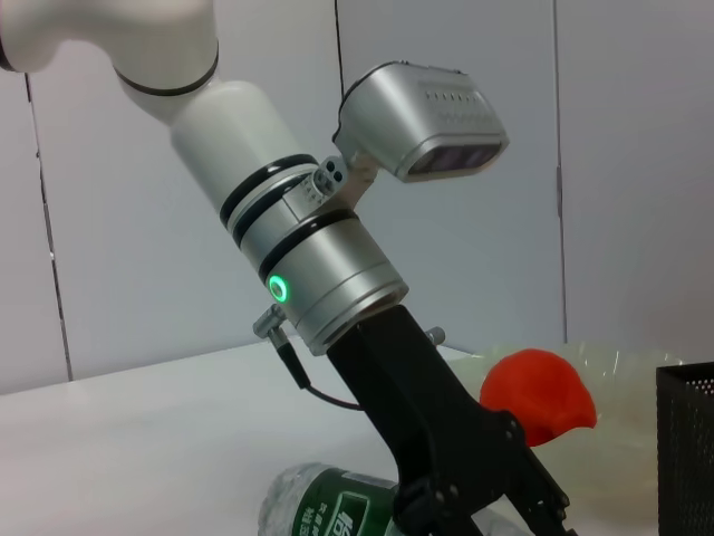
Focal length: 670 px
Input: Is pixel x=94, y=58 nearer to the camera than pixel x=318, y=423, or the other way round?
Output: That's pixel x=318, y=423.
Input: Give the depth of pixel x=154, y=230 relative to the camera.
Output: Close to 0.857 m.
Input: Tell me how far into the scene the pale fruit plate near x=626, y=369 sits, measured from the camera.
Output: Estimated at 0.559 m.
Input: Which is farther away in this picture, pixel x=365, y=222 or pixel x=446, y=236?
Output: Pixel x=365, y=222 is further away.
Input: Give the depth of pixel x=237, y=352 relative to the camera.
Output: 0.885 m from the camera.
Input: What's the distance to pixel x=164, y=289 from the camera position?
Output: Somewhere near 0.869 m.
